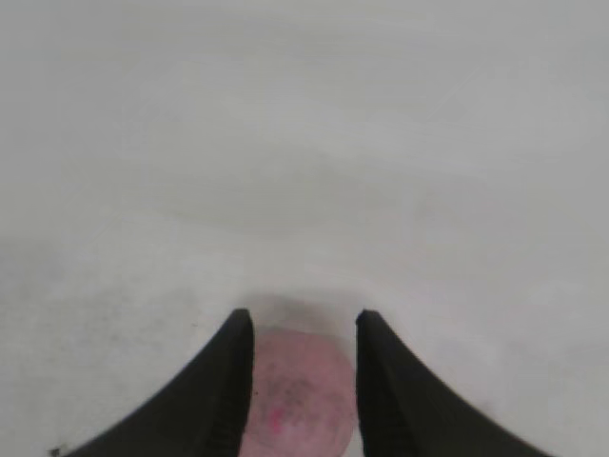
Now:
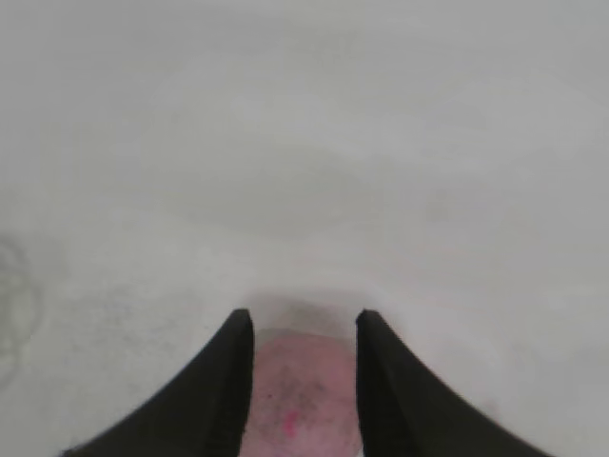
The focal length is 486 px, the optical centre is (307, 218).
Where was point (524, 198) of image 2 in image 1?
[512, 194]
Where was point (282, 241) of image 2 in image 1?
[270, 238]
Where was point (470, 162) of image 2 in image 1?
[458, 158]
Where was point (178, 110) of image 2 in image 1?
[165, 108]
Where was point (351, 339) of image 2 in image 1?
[343, 337]
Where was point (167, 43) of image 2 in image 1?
[154, 40]
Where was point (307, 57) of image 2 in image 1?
[295, 54]
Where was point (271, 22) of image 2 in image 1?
[259, 19]
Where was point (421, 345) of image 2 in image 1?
[410, 341]
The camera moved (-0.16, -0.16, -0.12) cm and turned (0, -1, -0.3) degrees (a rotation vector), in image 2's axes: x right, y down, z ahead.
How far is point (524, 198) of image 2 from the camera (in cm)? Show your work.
Match in image 1: (512, 194)
Lens distortion: small
Corrected for the turn = (512, 194) rotated by (0, 1, 0.3) degrees = (522, 195)
Shift in y = 195 - 198 = -3 px, too small to triangulate
Depth: about 25.7 cm
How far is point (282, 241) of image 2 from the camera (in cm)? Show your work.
Match in image 1: (270, 238)
Lens distortion: small
Corrected for the turn = (270, 238) rotated by (0, 1, 0.3) degrees = (278, 238)
Shift in x = 278 - 282 = -4 px, too small to triangulate
Depth: about 25.5 cm
